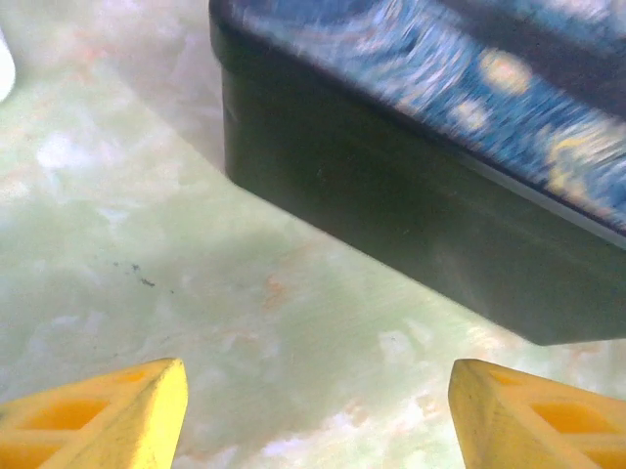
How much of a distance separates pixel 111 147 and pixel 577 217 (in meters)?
0.174

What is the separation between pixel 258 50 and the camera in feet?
0.311

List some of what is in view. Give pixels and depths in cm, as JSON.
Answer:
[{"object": "table", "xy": [148, 225], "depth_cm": 15.9}]

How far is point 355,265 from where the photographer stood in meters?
0.171

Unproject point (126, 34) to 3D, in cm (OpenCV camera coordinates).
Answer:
(-9.2, -9.9, 18.9)

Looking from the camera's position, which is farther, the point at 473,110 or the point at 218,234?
the point at 218,234

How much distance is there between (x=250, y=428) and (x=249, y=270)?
60mm

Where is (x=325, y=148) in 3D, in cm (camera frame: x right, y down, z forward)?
(0.4, -2.6, 11.8)

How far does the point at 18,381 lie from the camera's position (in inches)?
5.23

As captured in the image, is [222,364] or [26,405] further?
[222,364]

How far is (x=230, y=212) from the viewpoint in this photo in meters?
0.168

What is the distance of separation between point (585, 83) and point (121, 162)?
0.172 meters

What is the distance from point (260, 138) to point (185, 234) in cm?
5.8

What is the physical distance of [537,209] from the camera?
97 mm

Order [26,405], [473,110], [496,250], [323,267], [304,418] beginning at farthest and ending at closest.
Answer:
[323,267] > [304,418] > [496,250] > [473,110] > [26,405]

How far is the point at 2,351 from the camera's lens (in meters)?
0.135

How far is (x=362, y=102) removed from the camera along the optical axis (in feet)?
0.311

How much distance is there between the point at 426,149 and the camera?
0.316 ft
